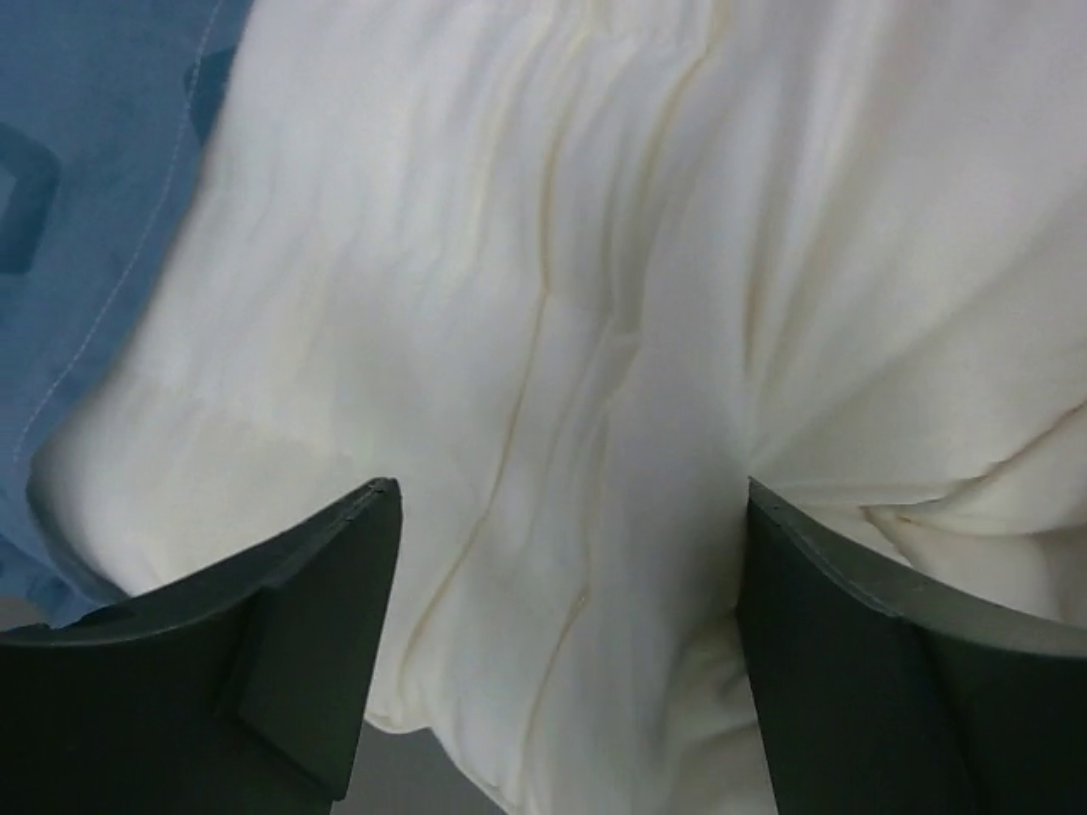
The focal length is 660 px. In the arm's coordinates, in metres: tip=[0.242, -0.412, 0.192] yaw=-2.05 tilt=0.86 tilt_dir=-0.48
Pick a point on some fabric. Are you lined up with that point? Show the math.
Fabric: at (77, 292)
Going straight down, the gripper lands at: (552, 496)
Error right in the picture: about -0.162 m
Error up in the picture: about 0.061 m
Picture right, in the arm's axes = (cos(yaw), sin(yaw)) = (cos(-2.05), sin(-2.05)) = (-0.461, -0.887)
Picture up, in the arm's axes = (-sin(yaw), cos(yaw)) = (0.887, -0.461)
Move = error right * picture right + error up * picture up = -0.162 * (-0.461, -0.887) + 0.061 * (0.887, -0.461) = (0.129, 0.116) m
New position = tip + move = (0.242, -0.412) + (0.129, 0.116) = (0.371, -0.296) m
Length of the move = sqrt(0.129^2 + 0.116^2) = 0.173 m
Lined up (within 0.02 m)? 0.173 >= 0.02, so no
